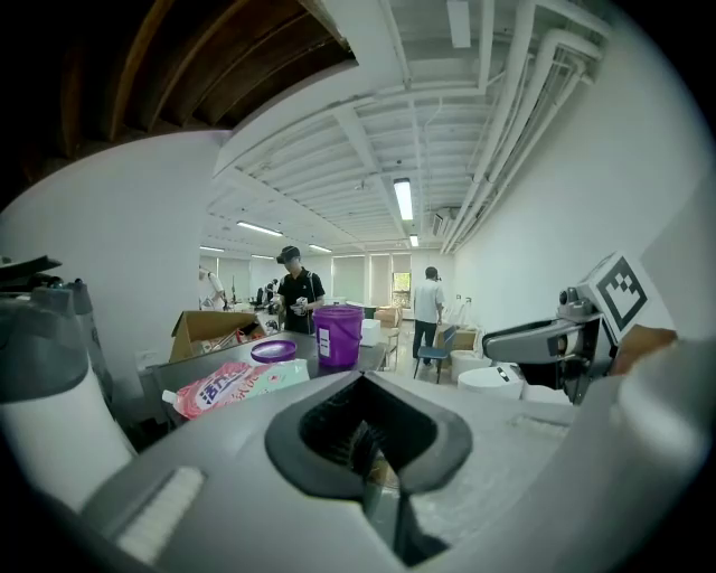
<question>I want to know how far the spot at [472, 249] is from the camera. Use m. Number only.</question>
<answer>3.210</answer>
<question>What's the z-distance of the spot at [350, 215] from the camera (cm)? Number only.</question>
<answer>351.5</answer>
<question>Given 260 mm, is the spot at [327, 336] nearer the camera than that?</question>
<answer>nope</answer>
